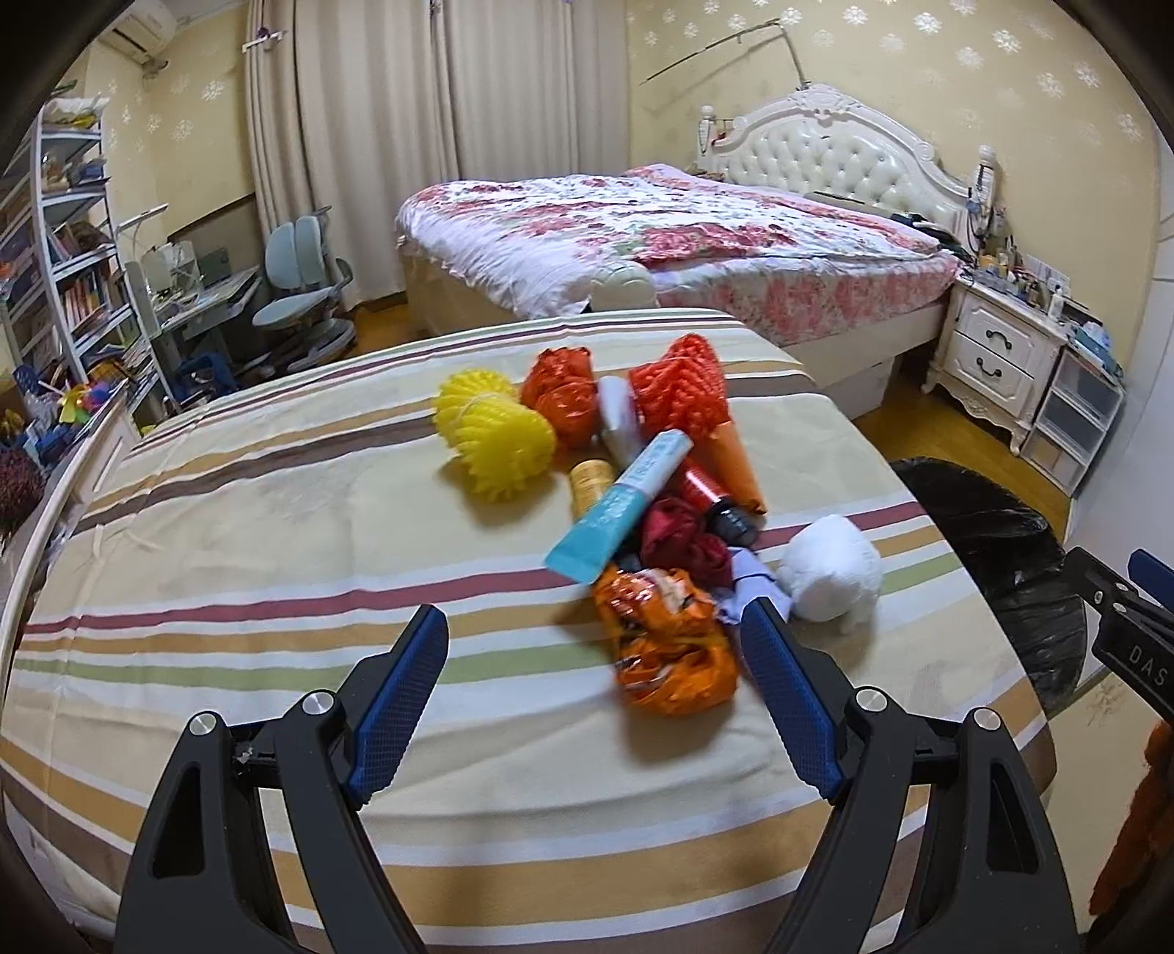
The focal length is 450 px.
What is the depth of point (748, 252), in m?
0.72
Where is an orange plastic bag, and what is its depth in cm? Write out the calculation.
Pixel: (670, 647)
Edges: (613, 651), (717, 622)
Size in the image = sqrt((717 - 613)^2 + (651 - 622)^2) = 108 px
True size ≈ 3.7 cm
Depth = focal length * true size / size in the image = 450 * 3.7 / 108 = 15.4 cm
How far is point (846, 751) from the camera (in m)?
0.06
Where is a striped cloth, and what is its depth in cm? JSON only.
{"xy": [271, 538], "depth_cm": 22.3}
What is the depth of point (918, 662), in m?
0.15
